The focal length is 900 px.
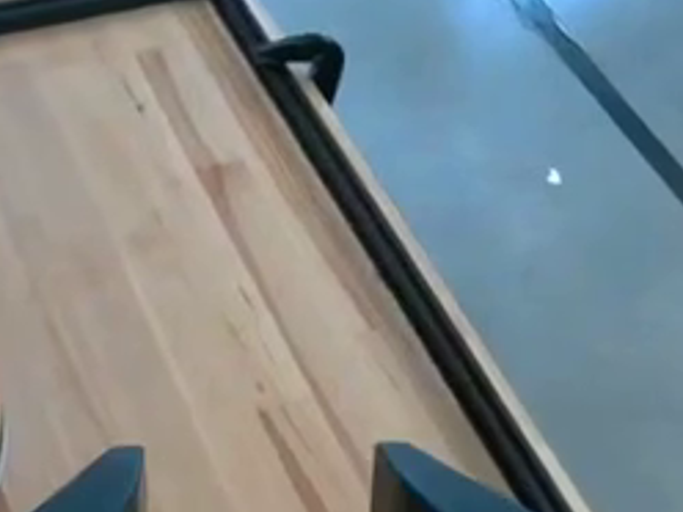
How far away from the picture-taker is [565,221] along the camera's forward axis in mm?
2025

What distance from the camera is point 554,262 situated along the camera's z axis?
6.389 ft

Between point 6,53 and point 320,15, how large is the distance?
61.37 inches

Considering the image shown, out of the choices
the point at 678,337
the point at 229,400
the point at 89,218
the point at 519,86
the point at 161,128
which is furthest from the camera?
the point at 519,86

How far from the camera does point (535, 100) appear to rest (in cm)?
223.7

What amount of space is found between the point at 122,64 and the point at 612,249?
1.456 m

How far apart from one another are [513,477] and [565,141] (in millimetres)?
1639

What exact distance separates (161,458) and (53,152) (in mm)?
275

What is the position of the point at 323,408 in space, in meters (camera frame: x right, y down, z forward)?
(-0.014, 0.107, 0.632)

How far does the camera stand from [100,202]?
2.249ft

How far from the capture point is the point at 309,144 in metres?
0.768

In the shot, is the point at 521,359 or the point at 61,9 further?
the point at 521,359

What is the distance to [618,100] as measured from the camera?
230.8 centimetres

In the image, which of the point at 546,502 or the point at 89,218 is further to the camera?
the point at 89,218

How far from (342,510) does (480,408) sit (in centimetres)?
12.9

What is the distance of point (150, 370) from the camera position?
61.3 cm

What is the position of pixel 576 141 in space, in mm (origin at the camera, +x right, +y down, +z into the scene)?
(519, -255, 2186)

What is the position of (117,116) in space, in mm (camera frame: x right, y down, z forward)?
(-189, -117, 741)

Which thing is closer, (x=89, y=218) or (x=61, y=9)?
(x=89, y=218)

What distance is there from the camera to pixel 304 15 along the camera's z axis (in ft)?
7.302

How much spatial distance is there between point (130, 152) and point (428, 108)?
4.844 ft

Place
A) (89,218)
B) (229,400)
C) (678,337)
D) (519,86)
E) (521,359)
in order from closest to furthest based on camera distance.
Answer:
(229,400), (89,218), (521,359), (678,337), (519,86)

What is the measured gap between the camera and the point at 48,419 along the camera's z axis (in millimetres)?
570
